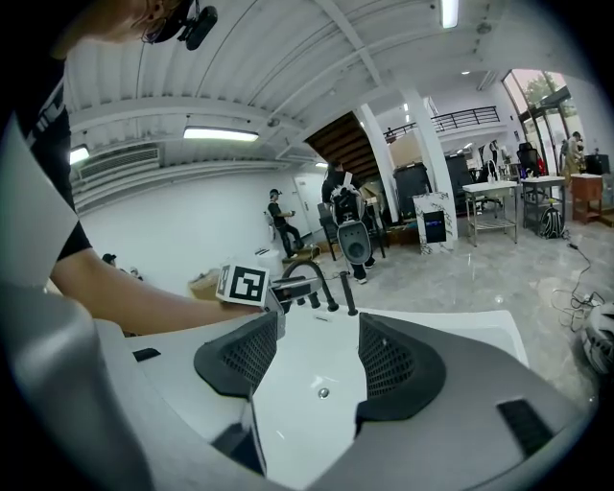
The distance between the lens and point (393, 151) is 3149mm.
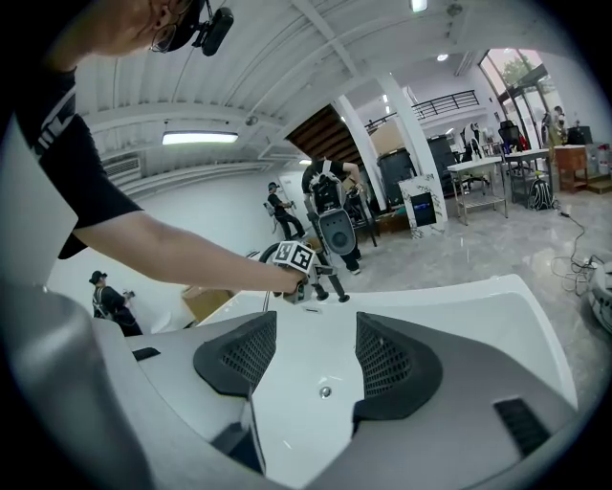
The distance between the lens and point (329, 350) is 361mm.
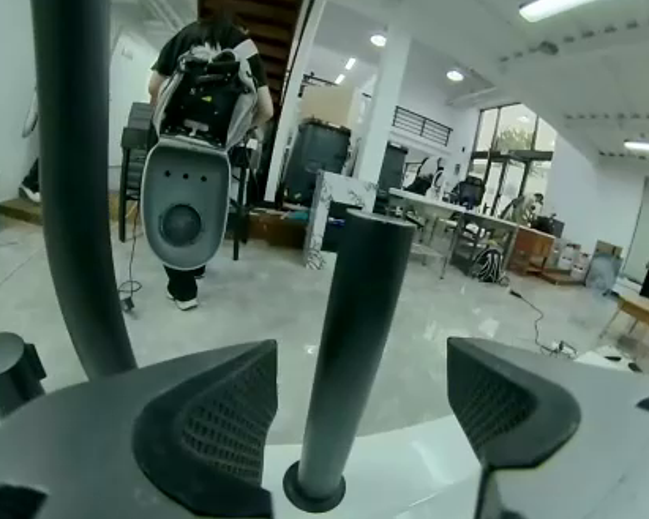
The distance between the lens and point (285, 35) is 2220mm.
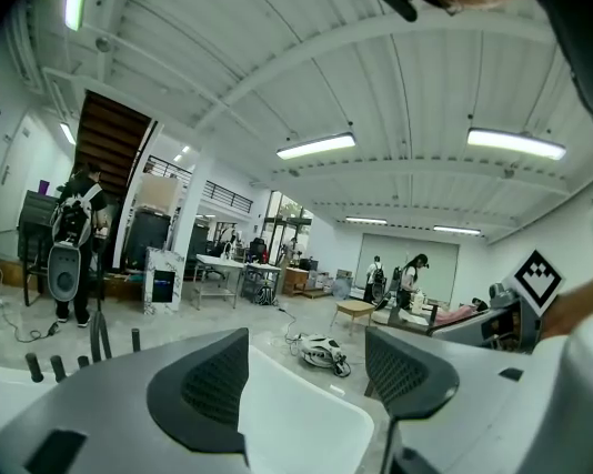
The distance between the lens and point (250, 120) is 2223mm.
